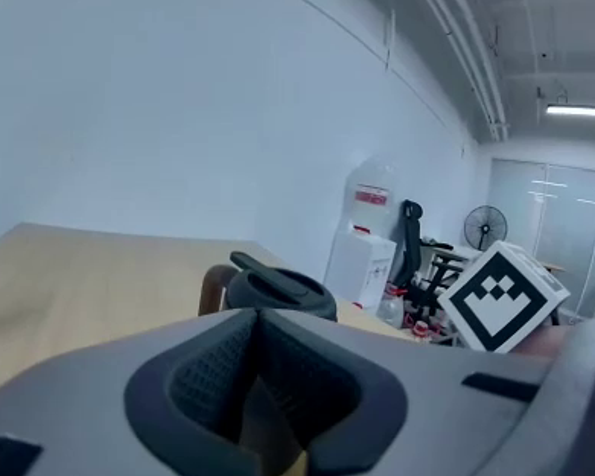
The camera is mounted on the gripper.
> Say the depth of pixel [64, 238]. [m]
0.56 meters
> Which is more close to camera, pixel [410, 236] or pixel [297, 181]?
pixel [297, 181]
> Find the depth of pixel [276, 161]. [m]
1.15 meters
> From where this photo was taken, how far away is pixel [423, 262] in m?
2.47 meters
